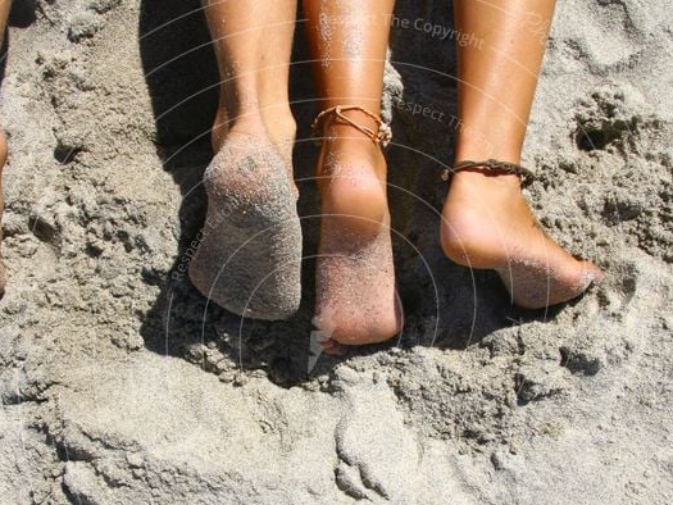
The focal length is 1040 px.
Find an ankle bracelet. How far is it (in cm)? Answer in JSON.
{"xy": [491, 169], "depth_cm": 85.3}
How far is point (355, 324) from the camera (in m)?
0.86
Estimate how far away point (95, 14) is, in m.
0.91
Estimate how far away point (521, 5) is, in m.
0.85
